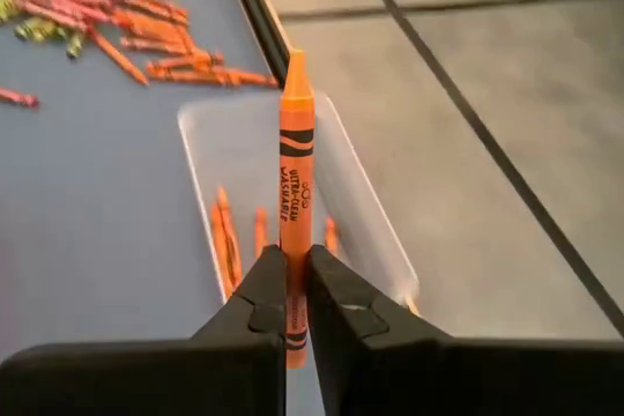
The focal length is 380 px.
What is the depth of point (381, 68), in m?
1.70
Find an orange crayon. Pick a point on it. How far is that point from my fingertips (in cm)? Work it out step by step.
Where the fingertips would meet: pixel (295, 267), depth ≈ 10.9 cm
Orange crayon: pixel (297, 97), depth ≈ 8.6 cm
Forward = object depth - fingertip depth = 8.6 - 10.9 = -2.3 cm
Right of the fingertips ≈ -0.2 cm
Down from the fingertips ≈ -4.3 cm
Total distance = √(forward² + right² + down²) = √((-2.3)² + (-0.2)² + (-4.3)²) = 4.9 cm
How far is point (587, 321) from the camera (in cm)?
122.5
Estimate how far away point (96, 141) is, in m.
0.34
